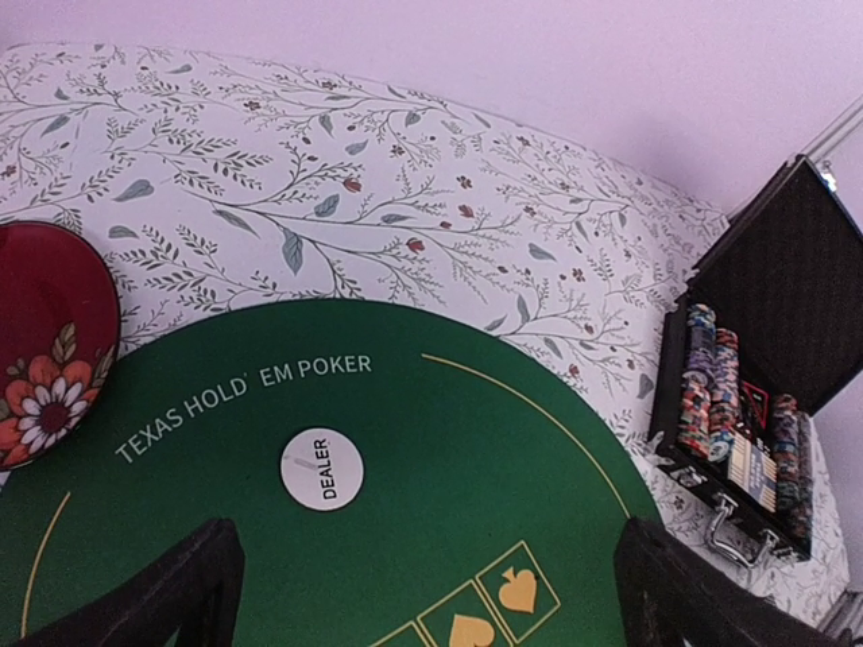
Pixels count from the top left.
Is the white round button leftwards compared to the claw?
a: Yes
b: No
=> a
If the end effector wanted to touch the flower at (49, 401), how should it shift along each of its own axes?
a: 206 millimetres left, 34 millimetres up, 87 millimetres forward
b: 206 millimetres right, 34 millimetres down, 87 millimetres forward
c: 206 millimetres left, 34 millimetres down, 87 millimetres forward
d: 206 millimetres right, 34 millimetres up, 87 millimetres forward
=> c
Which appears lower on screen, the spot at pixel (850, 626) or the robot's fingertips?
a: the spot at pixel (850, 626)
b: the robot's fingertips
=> a
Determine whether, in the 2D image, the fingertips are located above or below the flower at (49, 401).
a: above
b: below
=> b
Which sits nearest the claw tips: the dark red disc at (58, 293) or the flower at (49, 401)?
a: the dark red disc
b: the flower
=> b
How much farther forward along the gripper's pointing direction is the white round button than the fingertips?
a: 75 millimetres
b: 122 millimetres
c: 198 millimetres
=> b
